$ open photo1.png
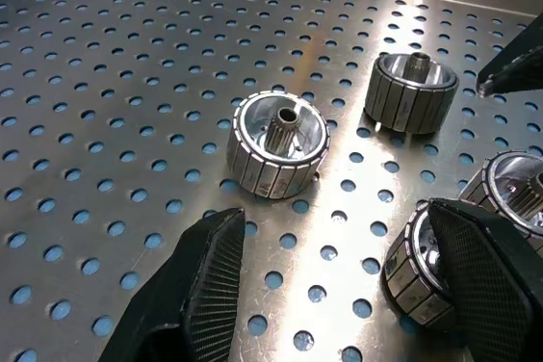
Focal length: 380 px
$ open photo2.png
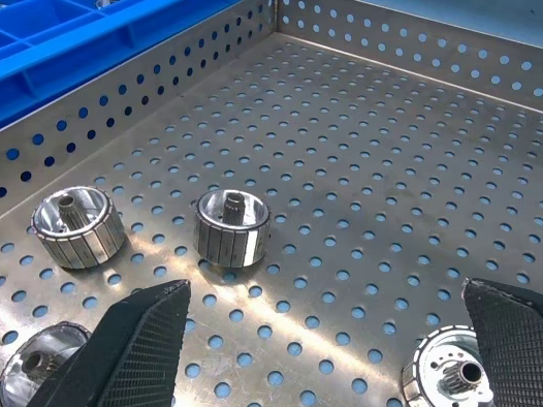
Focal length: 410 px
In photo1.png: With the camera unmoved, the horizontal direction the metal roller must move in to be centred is left.
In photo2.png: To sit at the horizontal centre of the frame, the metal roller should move right.
